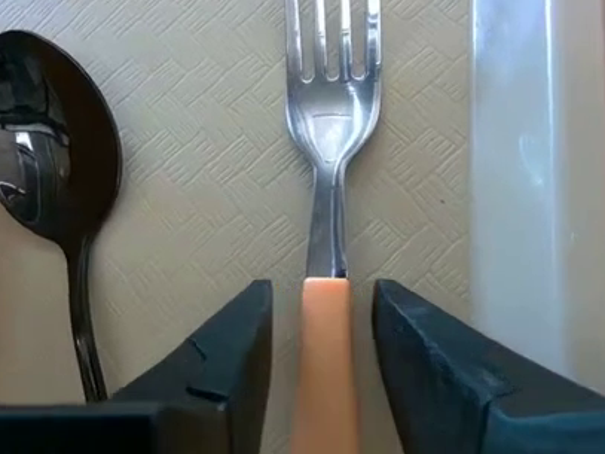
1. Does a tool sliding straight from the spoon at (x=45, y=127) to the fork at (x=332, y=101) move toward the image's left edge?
No
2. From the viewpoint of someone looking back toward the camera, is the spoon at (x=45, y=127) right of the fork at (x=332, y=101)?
Yes
